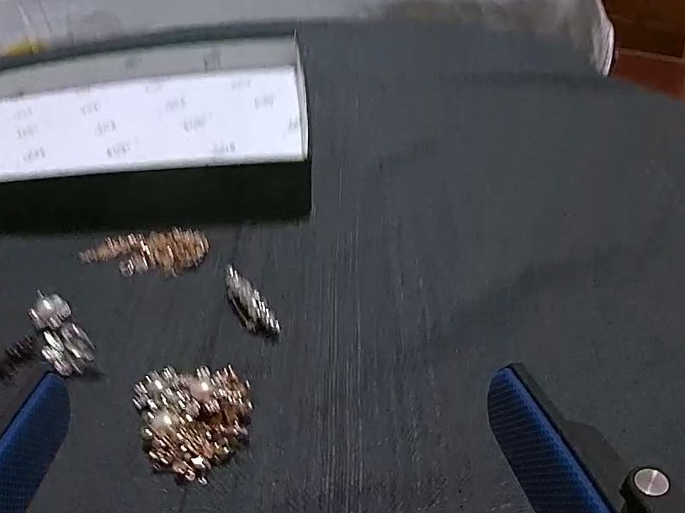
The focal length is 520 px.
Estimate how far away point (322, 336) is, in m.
0.22
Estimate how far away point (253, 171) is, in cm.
26.5
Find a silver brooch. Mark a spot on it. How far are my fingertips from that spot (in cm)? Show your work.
Where the fingertips would meet: at (282, 372), depth ≈ 12.9 cm
Silver brooch: at (250, 309), depth ≈ 22.1 cm
Forward = object depth - fingertip depth = 22.1 - 12.9 = 9.2 cm
Right of the fingertips ≈ -1.3 cm
Down from the fingertips ≈ -0.2 cm
Straight-line distance = √(forward² + right² + down²) = √(9.2² + (-1.3)² + (-0.2)²) = 9.3 cm
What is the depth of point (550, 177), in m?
0.30
